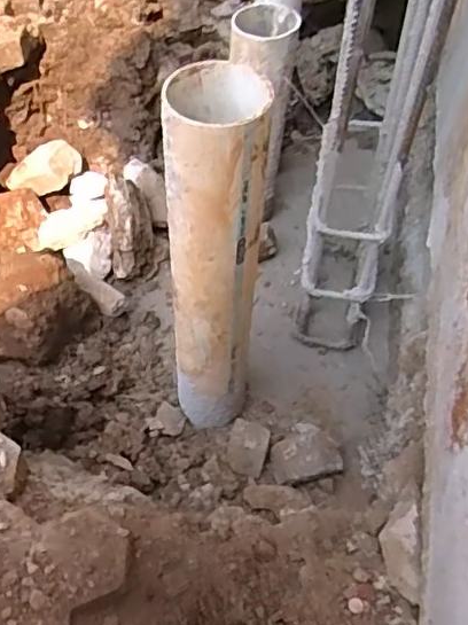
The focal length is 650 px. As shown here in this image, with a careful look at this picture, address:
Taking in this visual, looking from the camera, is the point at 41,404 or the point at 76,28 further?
the point at 76,28

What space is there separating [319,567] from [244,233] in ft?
1.274

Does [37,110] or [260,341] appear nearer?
[260,341]

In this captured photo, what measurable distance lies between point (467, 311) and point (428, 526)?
22.3 cm

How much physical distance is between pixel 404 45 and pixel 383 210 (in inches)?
9.02

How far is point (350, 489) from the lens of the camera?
1007 millimetres

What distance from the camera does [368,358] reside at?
1.193m

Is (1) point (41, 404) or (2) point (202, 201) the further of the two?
(1) point (41, 404)

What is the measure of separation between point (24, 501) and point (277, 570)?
1.000 feet

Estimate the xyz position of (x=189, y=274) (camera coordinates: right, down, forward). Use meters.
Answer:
(-0.058, -0.046, 0.830)

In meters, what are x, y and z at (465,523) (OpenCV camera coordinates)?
(0.193, 0.180, 0.570)

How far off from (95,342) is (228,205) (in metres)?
0.557

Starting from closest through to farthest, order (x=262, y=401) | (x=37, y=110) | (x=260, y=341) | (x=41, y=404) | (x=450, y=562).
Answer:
(x=450, y=562) → (x=41, y=404) → (x=262, y=401) → (x=260, y=341) → (x=37, y=110)

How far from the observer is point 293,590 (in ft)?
2.389

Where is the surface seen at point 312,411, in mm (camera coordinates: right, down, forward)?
(131, 172, 1136)

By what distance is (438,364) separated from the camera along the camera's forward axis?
2.533 feet

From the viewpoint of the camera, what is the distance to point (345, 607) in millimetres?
704

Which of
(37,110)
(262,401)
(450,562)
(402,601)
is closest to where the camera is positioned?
(450,562)

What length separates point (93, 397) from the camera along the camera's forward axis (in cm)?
107.3

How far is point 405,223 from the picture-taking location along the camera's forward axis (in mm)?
1351

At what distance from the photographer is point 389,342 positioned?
120.9 cm

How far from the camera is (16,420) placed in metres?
1.013

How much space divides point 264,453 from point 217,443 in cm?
8.9
